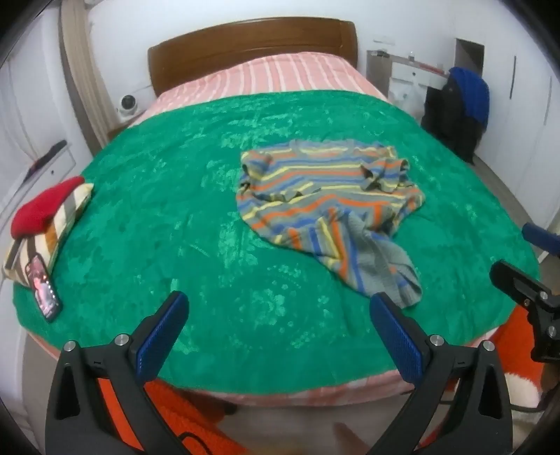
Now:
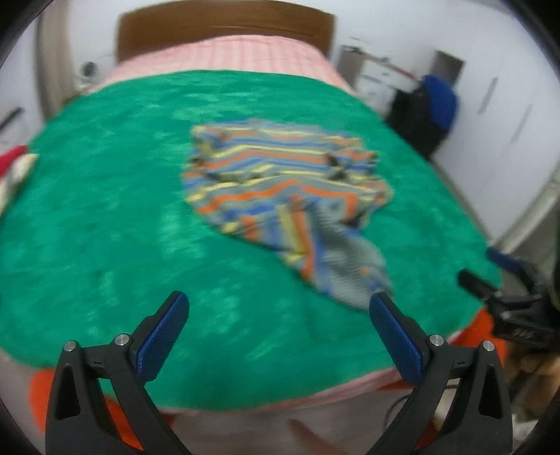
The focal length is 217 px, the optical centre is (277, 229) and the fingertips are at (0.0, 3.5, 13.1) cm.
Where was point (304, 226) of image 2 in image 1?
[339, 234]
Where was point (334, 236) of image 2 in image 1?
[364, 241]
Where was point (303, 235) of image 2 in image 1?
[338, 242]
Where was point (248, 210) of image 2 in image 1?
[292, 224]
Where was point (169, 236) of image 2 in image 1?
[227, 248]
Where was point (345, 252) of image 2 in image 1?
[374, 254]
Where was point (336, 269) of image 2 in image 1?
[367, 270]
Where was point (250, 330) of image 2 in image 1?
[293, 323]
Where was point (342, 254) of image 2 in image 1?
[372, 256]
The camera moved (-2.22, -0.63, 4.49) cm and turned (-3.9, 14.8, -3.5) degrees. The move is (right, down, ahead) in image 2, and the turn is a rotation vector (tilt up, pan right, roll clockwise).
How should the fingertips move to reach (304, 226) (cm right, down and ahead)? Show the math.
Same point in image 1: (339, 234)
Lens distortion: too large to triangulate
Depth by eye ≈ 25.7 cm
Right of the camera = (x - centre x) * depth / focal length = (304 - 277) * 25.7 / 217 = 3.2 cm
Down from the camera = (y - centre y) * depth / focal length = (226 - 229) * 25.7 / 217 = -0.4 cm
From the fingertips = (right, down, depth) - fingertips = (3.2, -0.4, 25.7) - (0.0, 3.5, 13.1) = (3.2, -3.9, 12.6) cm
Between the fingers? no
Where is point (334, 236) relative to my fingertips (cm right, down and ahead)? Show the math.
Same point in image 1: (364, 241)
Lens distortion: too large to triangulate
Depth by eye ≈ 25.0 cm
Right of the camera ≈ 6.8 cm
Down from the camera ≈ 0.8 cm
From the fingertips = (right, down, depth) - fingertips = (6.8, 0.8, 25.0) - (0.0, 3.5, 13.1) = (6.8, -2.7, 11.9) cm
Between the fingers? no
